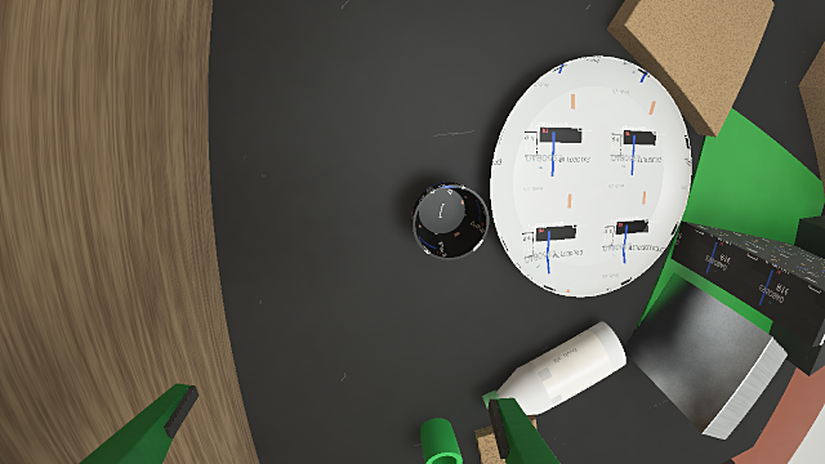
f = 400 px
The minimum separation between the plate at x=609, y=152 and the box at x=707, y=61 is 0.8 cm.
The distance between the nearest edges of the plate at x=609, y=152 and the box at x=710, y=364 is 4.8 cm.
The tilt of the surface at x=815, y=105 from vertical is 0 deg.
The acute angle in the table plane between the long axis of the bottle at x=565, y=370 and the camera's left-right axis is 26 deg.
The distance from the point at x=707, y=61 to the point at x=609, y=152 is 12.7 cm.
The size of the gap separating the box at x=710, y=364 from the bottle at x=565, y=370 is 2.2 cm.
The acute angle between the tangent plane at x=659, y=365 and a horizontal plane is 90 deg.
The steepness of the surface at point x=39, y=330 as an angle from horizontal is 90 deg.
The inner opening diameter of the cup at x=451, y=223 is 4.7 cm.
